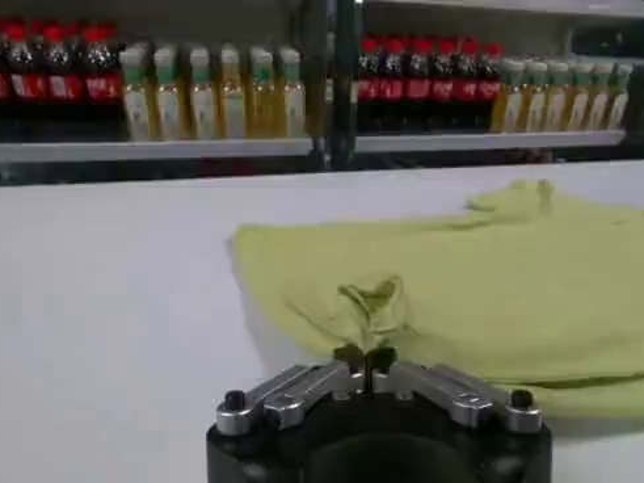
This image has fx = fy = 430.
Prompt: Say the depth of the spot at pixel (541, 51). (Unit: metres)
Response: I'd say 1.523 m.

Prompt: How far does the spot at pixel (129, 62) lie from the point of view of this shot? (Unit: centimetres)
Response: 98.2 cm, roughly.

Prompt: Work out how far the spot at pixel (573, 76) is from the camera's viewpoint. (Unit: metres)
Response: It's 1.234 m away.

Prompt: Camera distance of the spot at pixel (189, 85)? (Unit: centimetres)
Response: It's 104.9 cm away.

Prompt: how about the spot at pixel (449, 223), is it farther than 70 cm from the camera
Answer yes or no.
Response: No

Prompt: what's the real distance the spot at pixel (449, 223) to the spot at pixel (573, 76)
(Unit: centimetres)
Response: Straight line: 107.2 cm.

